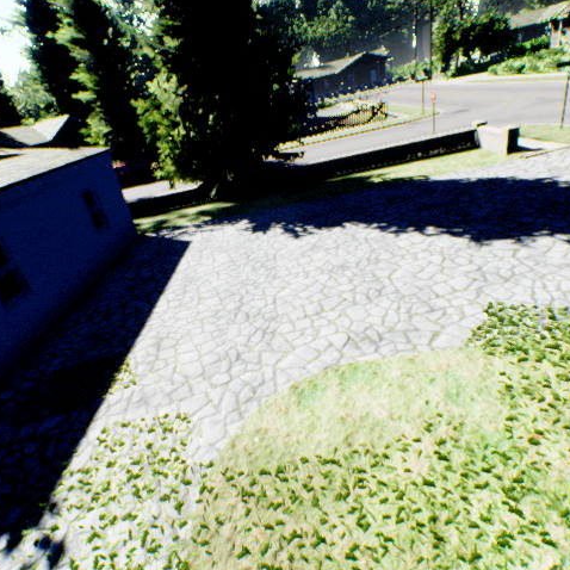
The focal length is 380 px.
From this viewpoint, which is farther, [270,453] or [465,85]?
[465,85]

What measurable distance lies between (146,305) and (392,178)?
1115 cm

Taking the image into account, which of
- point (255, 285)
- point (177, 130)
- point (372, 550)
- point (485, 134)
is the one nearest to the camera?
point (372, 550)

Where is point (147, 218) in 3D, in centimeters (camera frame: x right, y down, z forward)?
(-667, -316, 1782)

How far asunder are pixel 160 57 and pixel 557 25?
62482mm

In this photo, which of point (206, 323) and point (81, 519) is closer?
point (81, 519)

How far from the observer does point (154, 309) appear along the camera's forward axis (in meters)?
9.10

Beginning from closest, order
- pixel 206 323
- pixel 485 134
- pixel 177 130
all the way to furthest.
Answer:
1. pixel 206 323
2. pixel 177 130
3. pixel 485 134

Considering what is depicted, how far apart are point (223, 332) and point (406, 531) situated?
476 centimetres

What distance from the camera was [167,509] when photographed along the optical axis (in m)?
4.35

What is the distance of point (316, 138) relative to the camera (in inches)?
1181

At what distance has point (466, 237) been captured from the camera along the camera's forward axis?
31.6ft

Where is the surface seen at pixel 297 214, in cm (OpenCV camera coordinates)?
(38, -254, 1392)

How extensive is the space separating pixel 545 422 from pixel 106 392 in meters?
6.45

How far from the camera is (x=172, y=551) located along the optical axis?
3.92 metres

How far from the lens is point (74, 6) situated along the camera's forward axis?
2645cm

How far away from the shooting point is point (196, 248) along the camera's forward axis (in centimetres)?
1258

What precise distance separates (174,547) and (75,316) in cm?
732

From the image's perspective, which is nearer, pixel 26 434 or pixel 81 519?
pixel 81 519

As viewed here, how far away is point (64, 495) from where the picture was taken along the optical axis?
4714 millimetres

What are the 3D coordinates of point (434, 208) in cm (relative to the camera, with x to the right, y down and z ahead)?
(436, -226, 1187)

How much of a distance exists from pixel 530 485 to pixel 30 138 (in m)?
49.1

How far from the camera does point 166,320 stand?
8.51 meters
